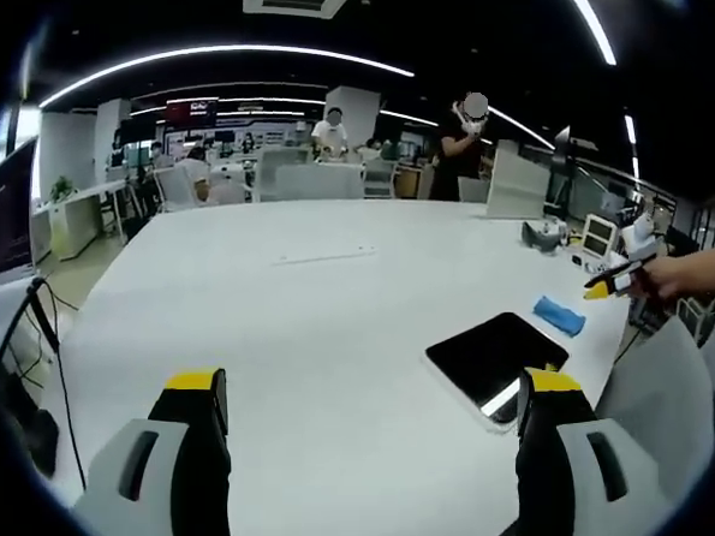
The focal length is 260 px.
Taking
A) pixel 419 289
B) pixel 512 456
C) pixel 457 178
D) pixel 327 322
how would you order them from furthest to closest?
pixel 457 178 > pixel 419 289 > pixel 327 322 > pixel 512 456

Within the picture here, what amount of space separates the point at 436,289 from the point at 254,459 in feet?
1.47

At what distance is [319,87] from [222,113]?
2164 millimetres

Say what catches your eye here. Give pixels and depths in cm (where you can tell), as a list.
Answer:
- cloth (558, 316): 39.6 cm
- grey chair (660, 393)
- large white table (334, 323): 39.5 cm
- mirror (498, 355)

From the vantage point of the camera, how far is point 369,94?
4209 millimetres

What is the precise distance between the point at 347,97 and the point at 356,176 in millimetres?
4033

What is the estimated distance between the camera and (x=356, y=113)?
169.59 inches

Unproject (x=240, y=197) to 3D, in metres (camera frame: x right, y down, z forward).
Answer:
(-1.005, -0.605, 1.973)

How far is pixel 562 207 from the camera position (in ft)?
4.88

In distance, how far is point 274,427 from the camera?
223mm

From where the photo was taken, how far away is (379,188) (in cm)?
329.0

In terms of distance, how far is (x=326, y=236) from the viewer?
2.442ft

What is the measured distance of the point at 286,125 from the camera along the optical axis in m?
4.87

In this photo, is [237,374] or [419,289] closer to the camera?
[237,374]

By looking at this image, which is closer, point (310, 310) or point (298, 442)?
point (298, 442)

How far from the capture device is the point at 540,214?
1.41 meters

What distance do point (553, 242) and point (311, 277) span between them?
90.7cm

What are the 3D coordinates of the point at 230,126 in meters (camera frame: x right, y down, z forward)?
(-2.834, -3.106, 4.471)
